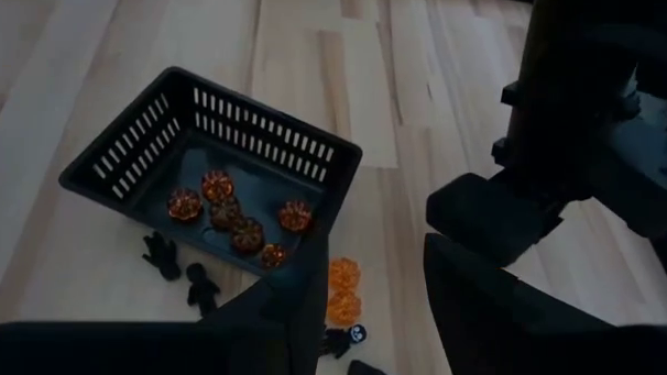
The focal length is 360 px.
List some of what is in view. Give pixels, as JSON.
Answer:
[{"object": "black mesh basket", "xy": [260, 136]}]

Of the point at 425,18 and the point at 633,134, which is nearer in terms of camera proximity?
the point at 633,134

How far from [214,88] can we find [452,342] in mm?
235

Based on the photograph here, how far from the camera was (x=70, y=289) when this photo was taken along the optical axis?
0.735 ft

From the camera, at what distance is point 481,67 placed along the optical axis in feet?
1.390

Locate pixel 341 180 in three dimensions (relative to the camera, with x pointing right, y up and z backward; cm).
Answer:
(0.6, 0.5, -24.9)

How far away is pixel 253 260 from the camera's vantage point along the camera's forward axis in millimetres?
253

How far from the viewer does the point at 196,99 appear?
27.0 centimetres

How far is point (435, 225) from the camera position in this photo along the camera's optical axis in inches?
9.10

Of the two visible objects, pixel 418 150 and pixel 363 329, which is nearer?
pixel 363 329

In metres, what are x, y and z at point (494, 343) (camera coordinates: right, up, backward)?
(0.030, -0.029, -0.064)

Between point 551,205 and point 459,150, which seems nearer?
point 551,205

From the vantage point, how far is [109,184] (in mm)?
235

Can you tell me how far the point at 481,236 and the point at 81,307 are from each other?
0.247 metres

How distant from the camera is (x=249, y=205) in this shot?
0.900 feet

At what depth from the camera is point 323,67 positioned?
0.368 m

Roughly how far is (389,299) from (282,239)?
0.090m
